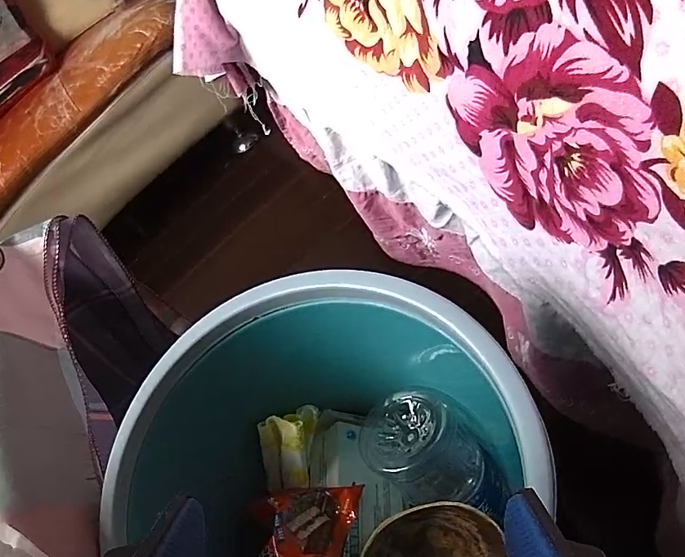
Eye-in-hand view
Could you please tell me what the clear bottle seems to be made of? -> Clear plastic
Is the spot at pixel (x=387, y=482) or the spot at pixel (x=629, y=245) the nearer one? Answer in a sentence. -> Pretty sure it's the spot at pixel (x=629, y=245).
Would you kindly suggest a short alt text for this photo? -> Bin with rubbish beside floral fabric
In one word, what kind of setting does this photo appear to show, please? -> Indoors
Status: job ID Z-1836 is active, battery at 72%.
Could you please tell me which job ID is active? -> The active job ID is Z-1836.
